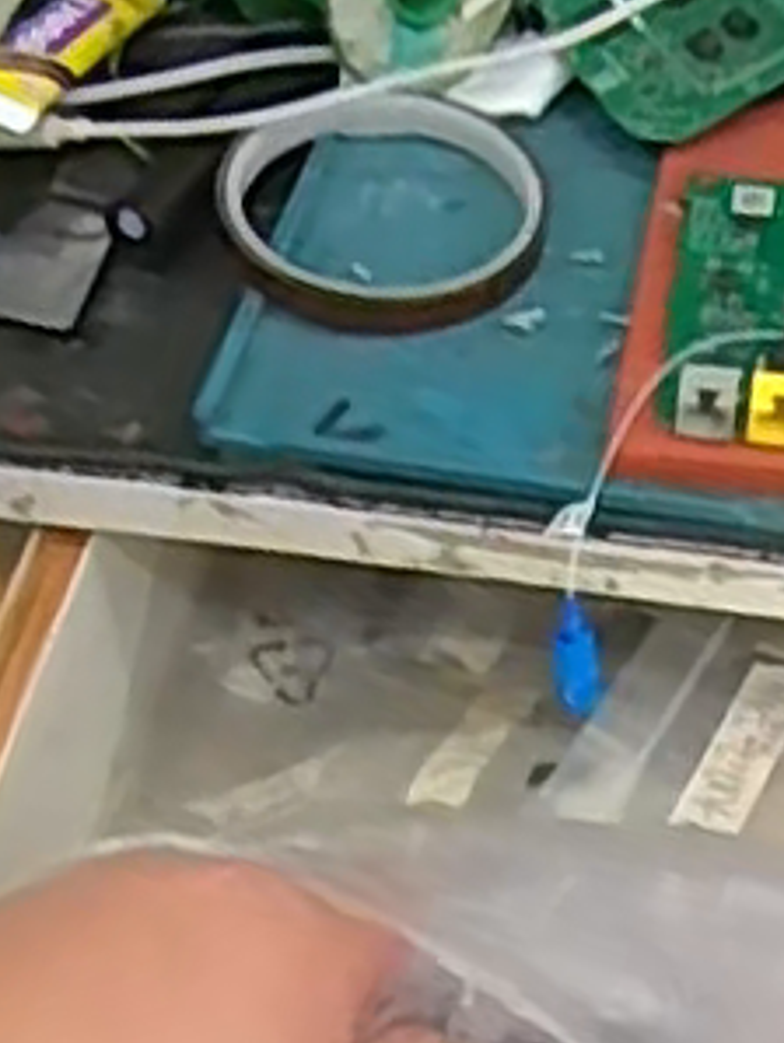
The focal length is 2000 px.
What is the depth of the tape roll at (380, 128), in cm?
52.2
